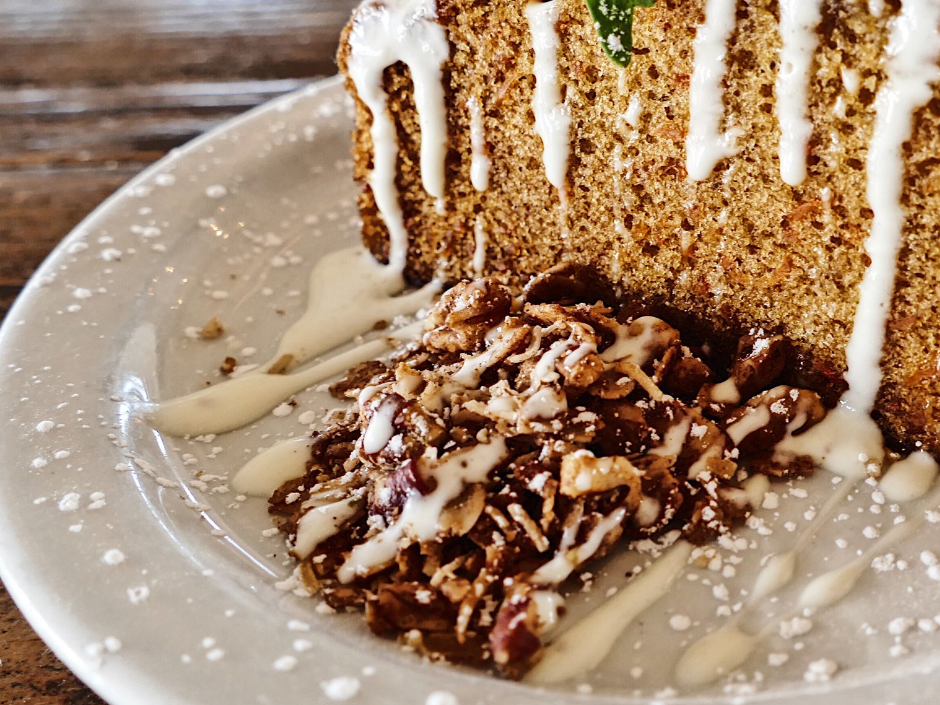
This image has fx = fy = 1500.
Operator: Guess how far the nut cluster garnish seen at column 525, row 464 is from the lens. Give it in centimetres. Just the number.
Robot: 24.0
